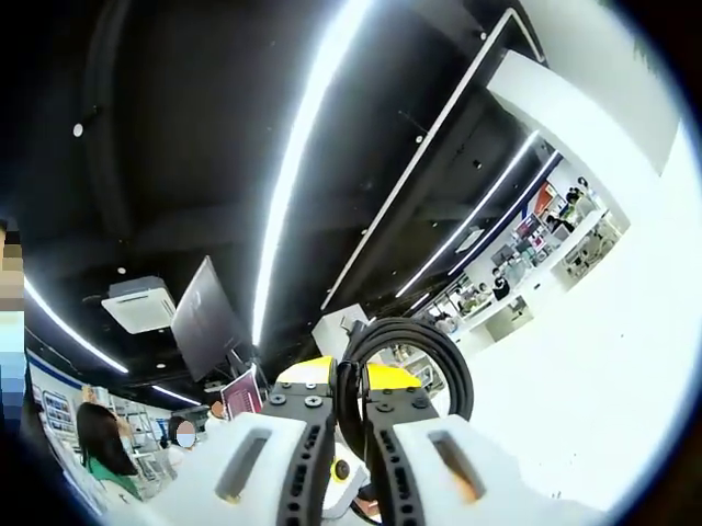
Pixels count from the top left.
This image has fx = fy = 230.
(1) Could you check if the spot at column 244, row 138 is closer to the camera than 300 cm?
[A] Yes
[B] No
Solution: [A]
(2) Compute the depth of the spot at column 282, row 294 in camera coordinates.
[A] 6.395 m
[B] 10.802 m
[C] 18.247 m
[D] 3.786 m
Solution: [D]
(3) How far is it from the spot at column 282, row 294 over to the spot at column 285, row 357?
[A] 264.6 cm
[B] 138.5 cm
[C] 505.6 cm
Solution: [A]
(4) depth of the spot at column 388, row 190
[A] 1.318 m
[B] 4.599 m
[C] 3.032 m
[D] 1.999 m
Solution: [C]
